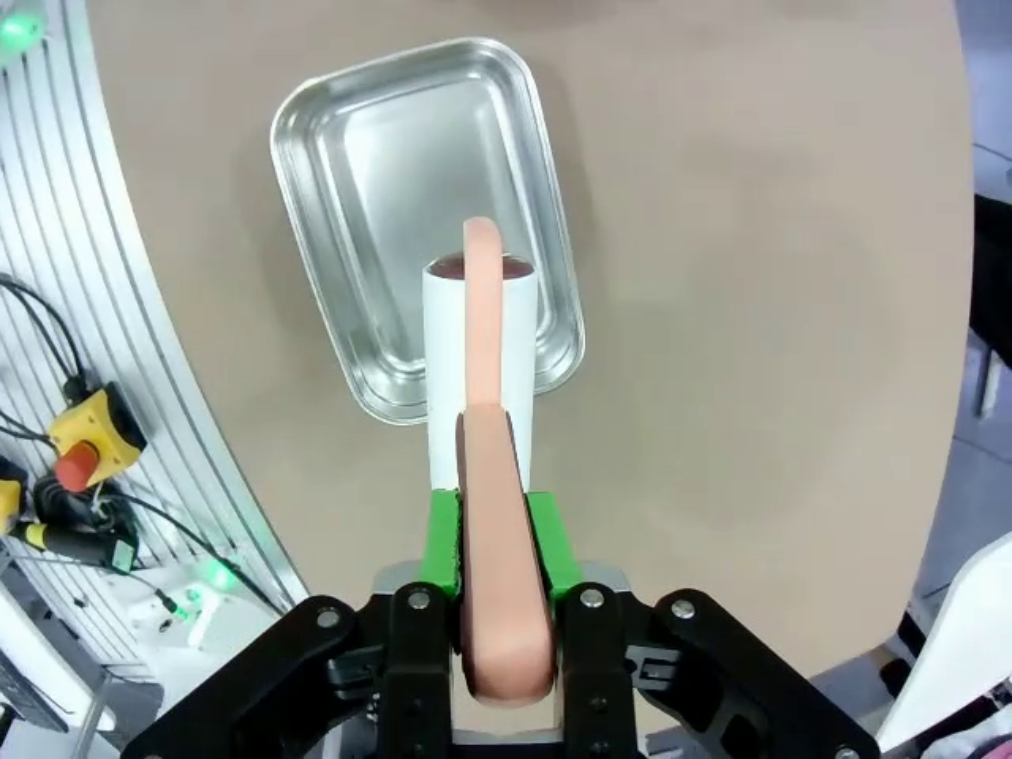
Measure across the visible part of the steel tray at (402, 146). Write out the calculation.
Actual span ≈ 12.8 cm
Edges: (305, 264), (560, 200)
Span in the image = √((560 - 305)² + (264 - 200)²) = 263 px
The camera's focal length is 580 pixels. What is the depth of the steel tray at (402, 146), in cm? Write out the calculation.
Depth = focal length · actual span / span in the image = 580 · 12.8 / 263 = 28.2 cm
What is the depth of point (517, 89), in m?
0.252
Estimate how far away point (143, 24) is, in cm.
24.5
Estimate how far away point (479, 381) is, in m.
0.186
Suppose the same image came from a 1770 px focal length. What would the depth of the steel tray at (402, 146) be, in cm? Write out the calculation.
Depth = focal length · actual span / span in the image = 1770 · 12.8 / 263 = 86.1 cm
